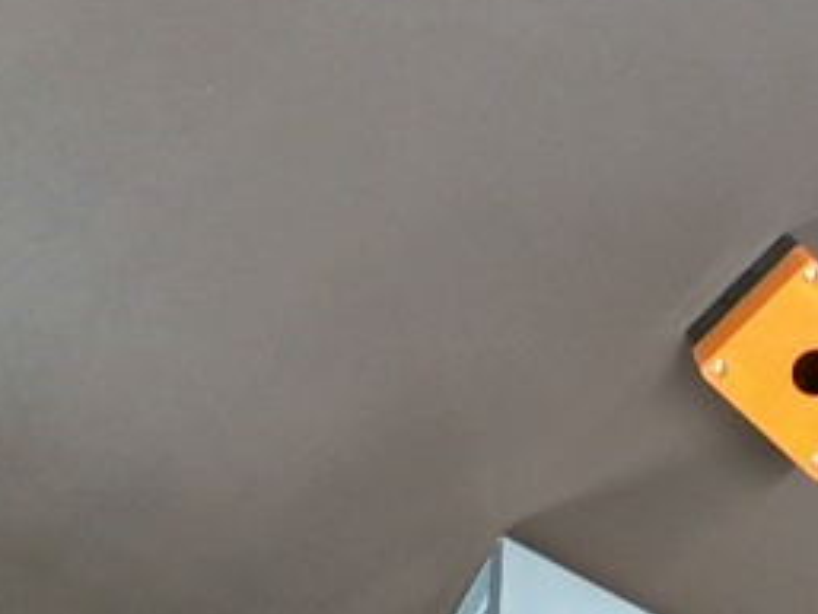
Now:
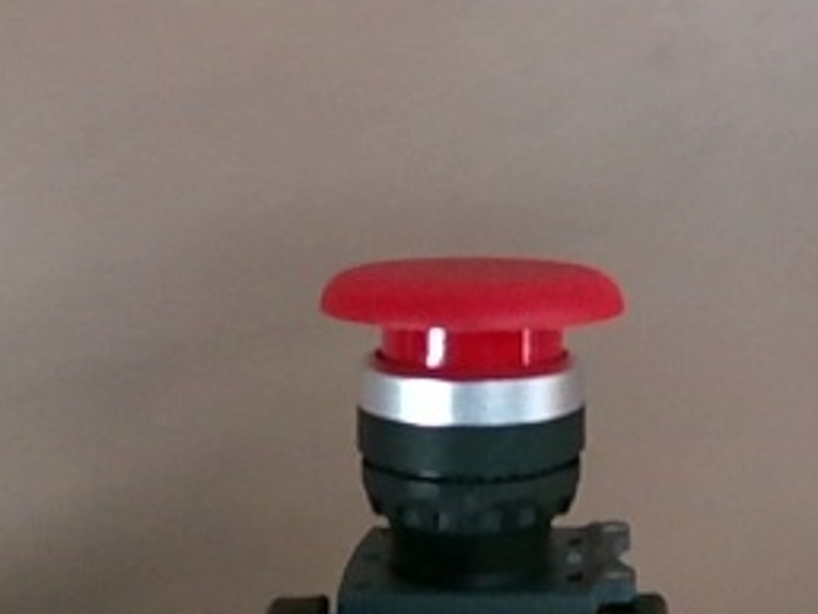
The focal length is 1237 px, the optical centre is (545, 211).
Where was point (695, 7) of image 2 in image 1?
out of view
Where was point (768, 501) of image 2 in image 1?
out of view
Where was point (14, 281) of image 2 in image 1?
[55, 3]
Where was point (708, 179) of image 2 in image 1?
out of view
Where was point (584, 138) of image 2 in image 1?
out of view
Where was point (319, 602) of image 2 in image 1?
on the gripper
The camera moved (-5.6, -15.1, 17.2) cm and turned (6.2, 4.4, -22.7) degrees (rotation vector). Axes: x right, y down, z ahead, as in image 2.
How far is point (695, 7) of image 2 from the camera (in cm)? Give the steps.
Match in image 1: out of view, so can't triangulate
Estimated depth ≈ 40.0 cm
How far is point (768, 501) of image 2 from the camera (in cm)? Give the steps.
Match in image 1: out of view, so can't triangulate
Estimated depth ≈ 41.5 cm
